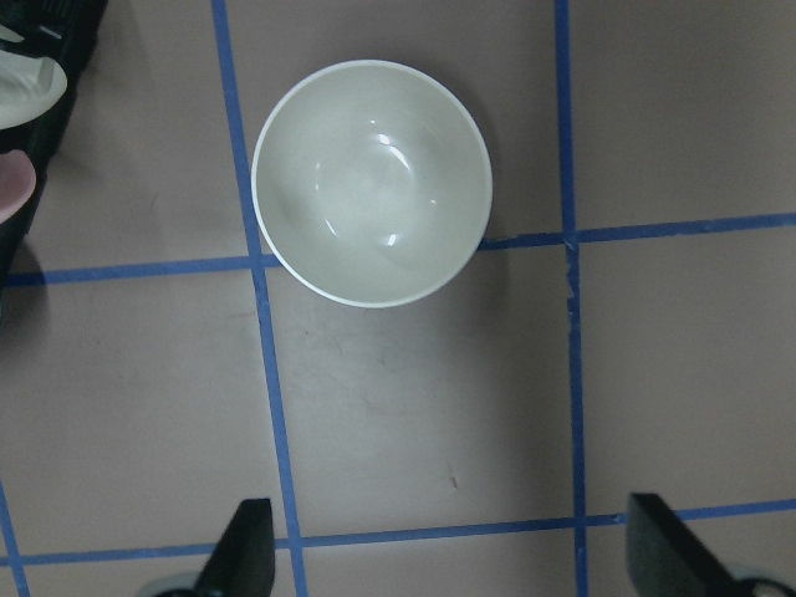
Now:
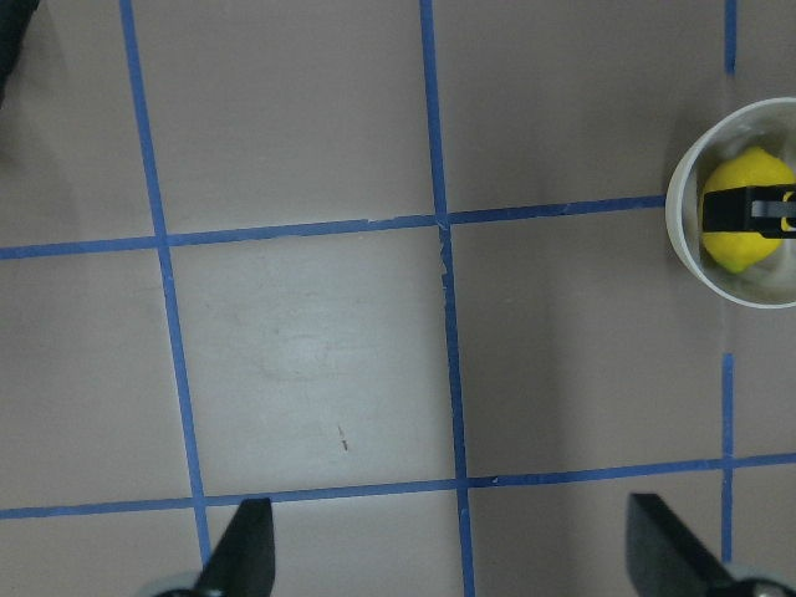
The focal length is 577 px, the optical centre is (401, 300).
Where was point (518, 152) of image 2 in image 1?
[659, 162]
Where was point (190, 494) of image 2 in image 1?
[286, 534]
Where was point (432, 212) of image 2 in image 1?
[559, 229]
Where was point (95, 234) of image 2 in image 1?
[181, 255]
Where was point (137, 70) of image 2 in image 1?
[229, 69]
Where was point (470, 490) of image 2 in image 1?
[588, 529]
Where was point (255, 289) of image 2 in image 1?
[360, 315]
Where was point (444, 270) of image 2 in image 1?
[570, 293]
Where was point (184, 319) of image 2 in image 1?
[280, 347]
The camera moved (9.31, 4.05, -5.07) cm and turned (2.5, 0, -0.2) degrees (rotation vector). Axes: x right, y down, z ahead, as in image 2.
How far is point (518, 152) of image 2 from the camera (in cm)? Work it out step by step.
In image 1: (659, 162)
Lens distortion: small
Without the rotation = (659, 162) rotated by (-2.5, 0, 0.2) degrees = (657, 189)
Disparity in x = 657 - 518 = 139 px
Pixels from centre = 657 - 401 = 256 px
Depth = (focal length * move right - pixels from centre * move ahead) / disparity = (577 * 9.31 - 256 * (-5.07)) / 139 = (5371.87 - (-1297.92)) / 139 = 6669.79 / 139 = 48.0 cm
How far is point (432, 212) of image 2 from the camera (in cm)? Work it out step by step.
In image 1: (559, 229)
Lens distortion: small
Without the rotation = (559, 229) rotated by (-2.5, 0, 0.2) degrees = (559, 255)
Disparity in x = 559 - 432 = 127 px
Pixels from centre = 559 - 401 = 158 px
Depth = (focal length * move right - pixels from centre * move ahead) / disparity = (577 * 9.31 - 158 * (-5.07)) / 127 = (5371.87 - (-801.06)) / 127 = 6172.93 / 127 = 48.6 cm
